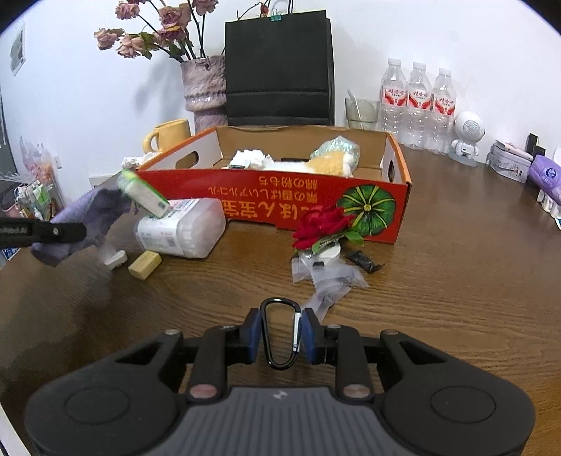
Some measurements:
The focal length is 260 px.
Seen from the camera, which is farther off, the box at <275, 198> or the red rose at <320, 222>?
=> box
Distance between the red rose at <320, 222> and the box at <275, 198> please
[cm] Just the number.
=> 6.4
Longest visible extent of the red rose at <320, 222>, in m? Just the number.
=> 0.049
